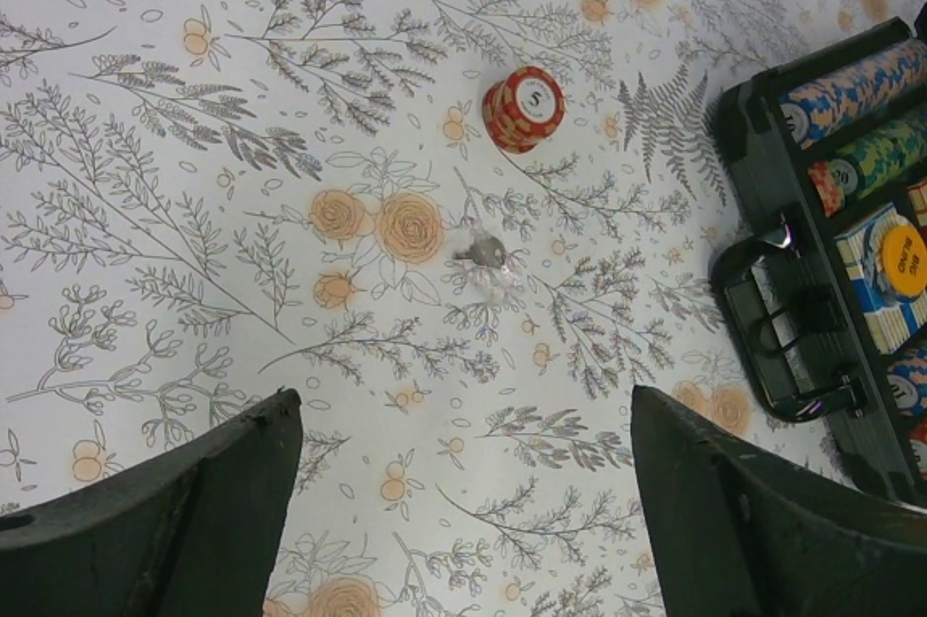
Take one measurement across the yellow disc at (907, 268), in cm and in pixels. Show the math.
True size ≈ 5.0 cm
Opposite edges: (894, 227), (917, 296)
Size in the image = sqrt((917 - 894)^2 + (296 - 227)^2) = 73 px
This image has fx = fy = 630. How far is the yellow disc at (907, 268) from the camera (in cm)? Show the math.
Depth = focal length * true size / size in the image = 630 * 5.0 / 73 = 43.2 cm
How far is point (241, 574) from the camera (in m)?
0.110
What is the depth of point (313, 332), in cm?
31.5
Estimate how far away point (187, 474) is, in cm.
9.3
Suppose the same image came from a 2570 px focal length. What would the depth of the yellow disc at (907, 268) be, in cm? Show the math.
Depth = focal length * true size / size in the image = 2570 * 5.0 / 73 = 176.0 cm
